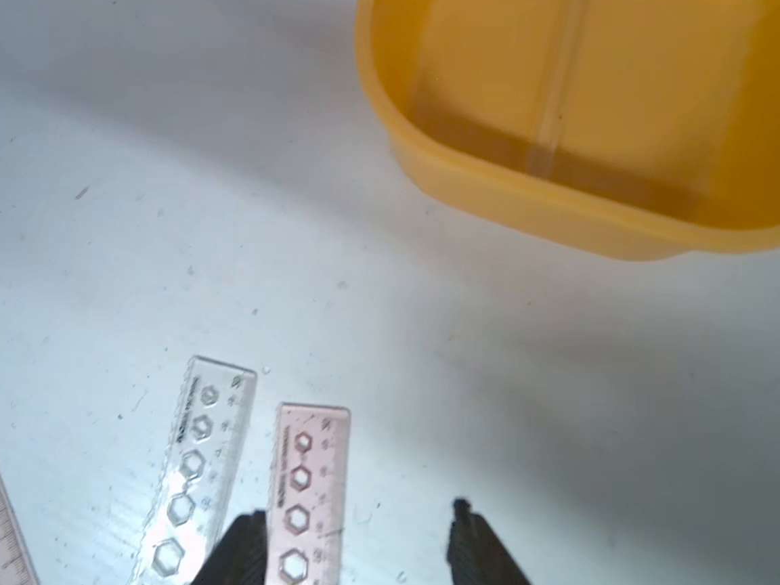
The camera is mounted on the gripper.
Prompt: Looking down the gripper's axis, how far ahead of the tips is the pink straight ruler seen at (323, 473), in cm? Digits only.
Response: 7

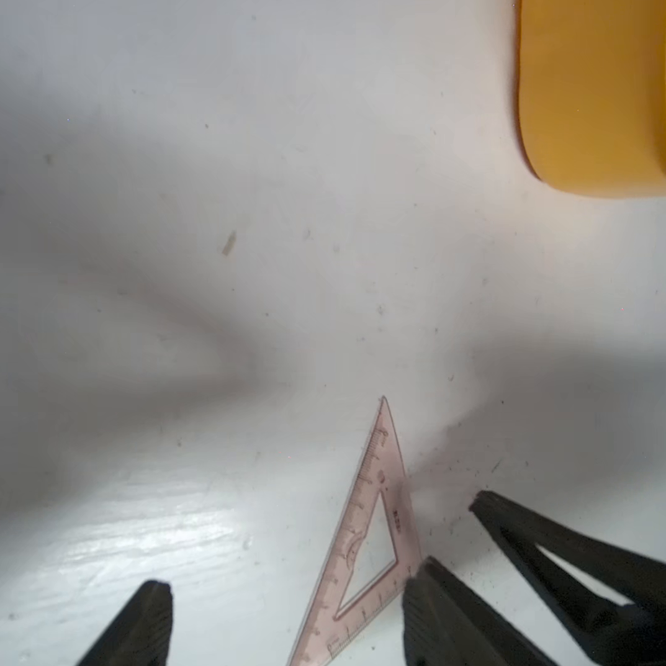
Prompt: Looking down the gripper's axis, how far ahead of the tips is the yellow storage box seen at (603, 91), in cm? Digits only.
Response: 13

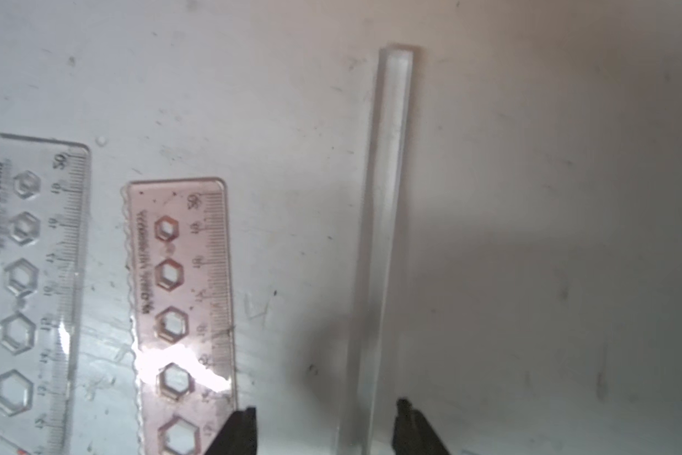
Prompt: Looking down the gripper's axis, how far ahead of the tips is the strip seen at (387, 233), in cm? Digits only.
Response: 4

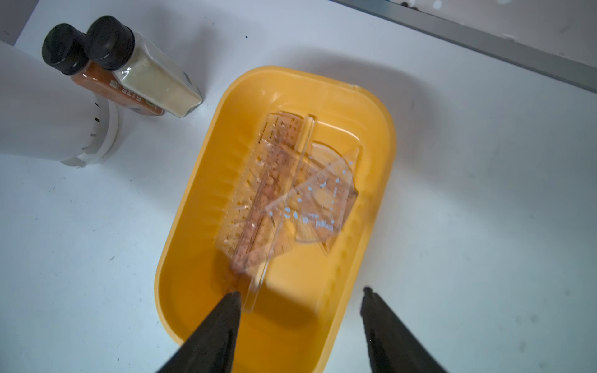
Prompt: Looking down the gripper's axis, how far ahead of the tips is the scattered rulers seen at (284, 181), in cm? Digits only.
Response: 15

